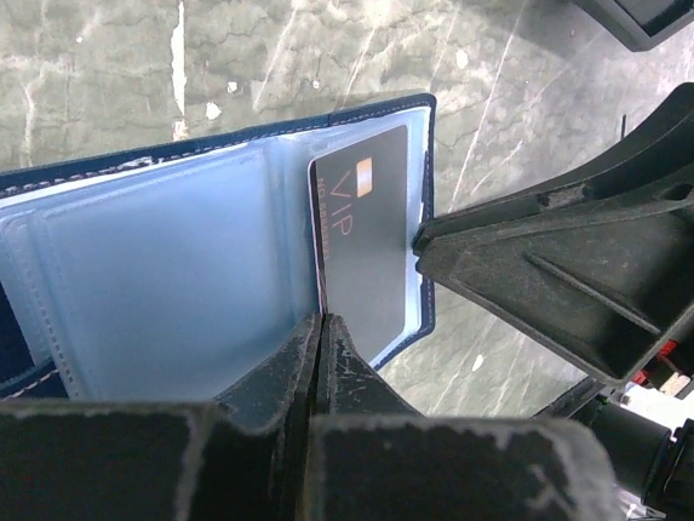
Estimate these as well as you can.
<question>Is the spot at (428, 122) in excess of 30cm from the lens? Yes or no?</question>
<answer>no</answer>
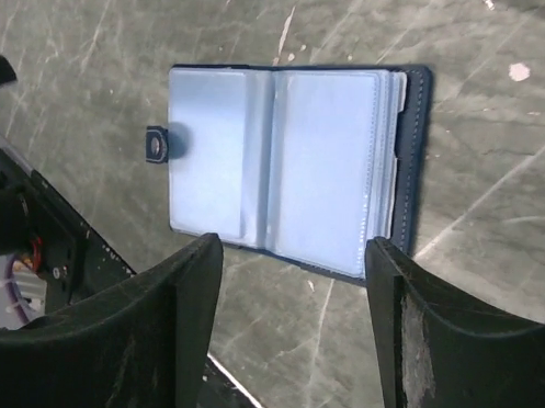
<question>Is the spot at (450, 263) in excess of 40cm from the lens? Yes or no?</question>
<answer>no</answer>
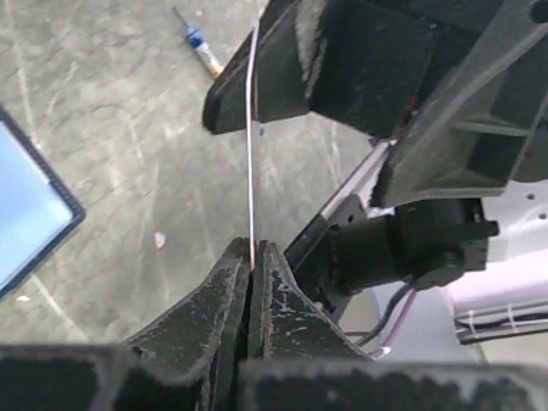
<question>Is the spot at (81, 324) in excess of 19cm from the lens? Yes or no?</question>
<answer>yes</answer>
